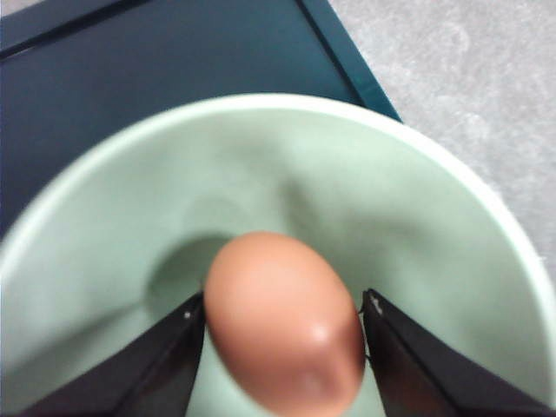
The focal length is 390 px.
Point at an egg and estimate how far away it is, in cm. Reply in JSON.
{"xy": [282, 319], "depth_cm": 9.8}
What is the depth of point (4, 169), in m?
0.140
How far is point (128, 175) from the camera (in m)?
0.098
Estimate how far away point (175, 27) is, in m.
0.155
